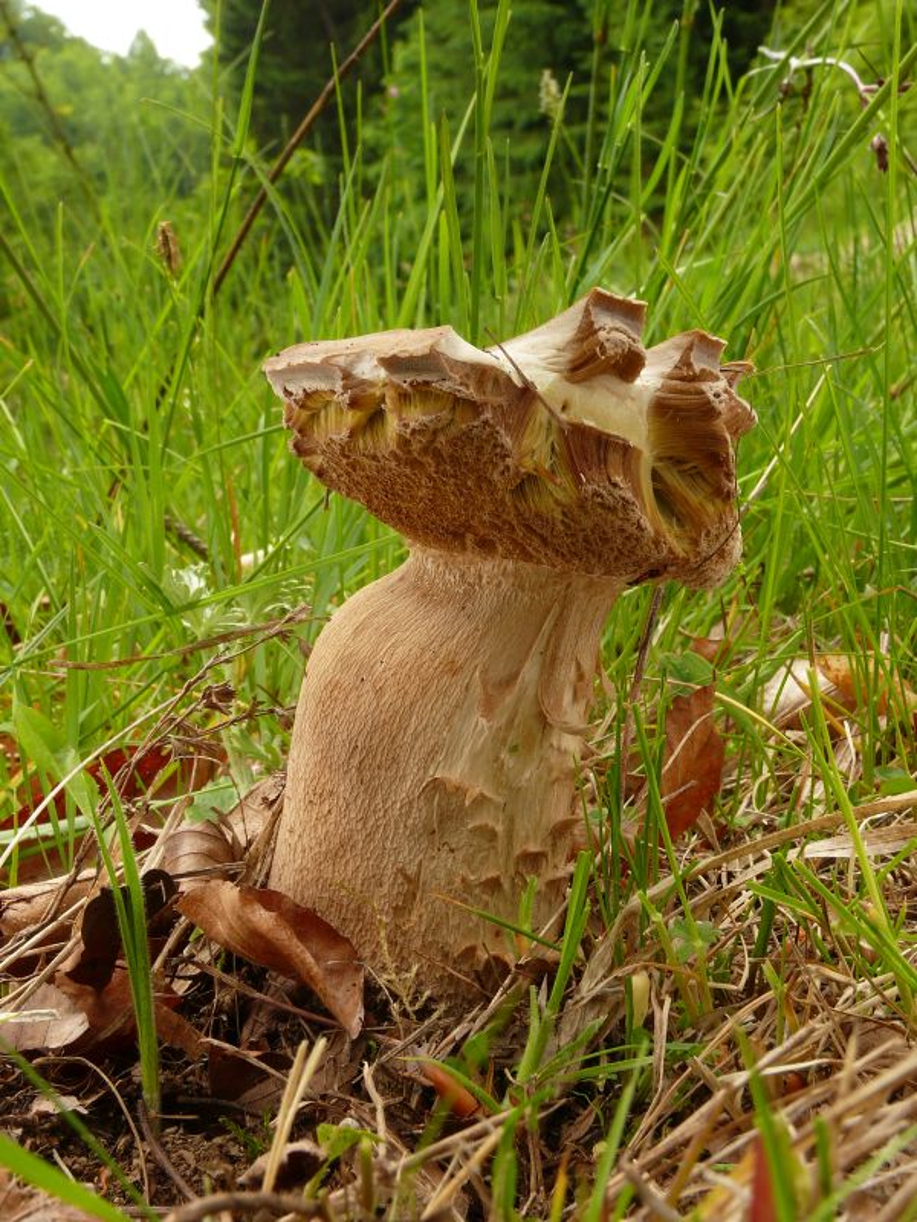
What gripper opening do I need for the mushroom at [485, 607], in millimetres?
93mm
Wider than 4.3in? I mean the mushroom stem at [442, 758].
nope
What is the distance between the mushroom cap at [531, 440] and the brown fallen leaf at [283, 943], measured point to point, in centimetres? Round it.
12cm
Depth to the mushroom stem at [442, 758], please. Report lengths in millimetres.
337mm
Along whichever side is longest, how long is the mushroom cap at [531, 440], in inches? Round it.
4in
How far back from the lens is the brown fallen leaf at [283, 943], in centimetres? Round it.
34cm
